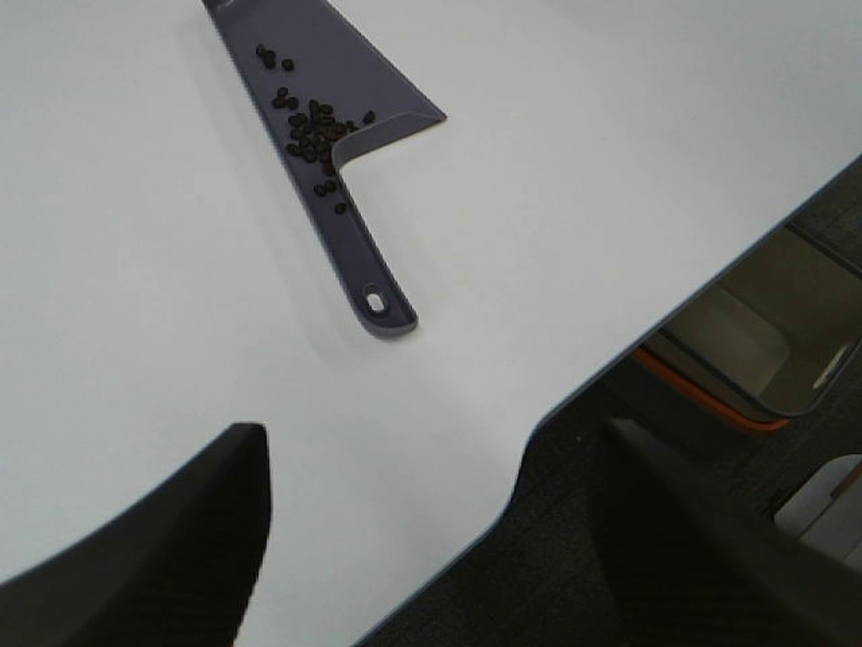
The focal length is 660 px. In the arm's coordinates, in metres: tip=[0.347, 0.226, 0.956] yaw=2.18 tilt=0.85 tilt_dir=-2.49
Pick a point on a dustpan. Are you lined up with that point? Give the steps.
Dustpan: at (352, 81)
Spot straight below the gripper: (440, 579)
Error right in the image ≈ -0.062 m
Error up in the image ≈ 0.330 m
Image right, in the arm's axes = (cos(yaw), sin(yaw)) = (cos(2.18), sin(2.18)) = (-0.572, 0.820)
Image up, in the arm's axes = (-sin(yaw), cos(yaw)) = (-0.820, -0.572)
Move = error right * image right + error up * image up = -0.062 * (-0.572, 0.820) + 0.330 * (-0.820, -0.572) = (-0.235, -0.240) m
Target = tip + move = (0.347, 0.226) + (-0.235, -0.240) = (0.112, -0.014) m
Distance to move = sqrt((-0.235)^2 + (-0.240)^2) = 0.336 m
Lined up (within 0.02 m)? 0.336 >= 0.02, so no
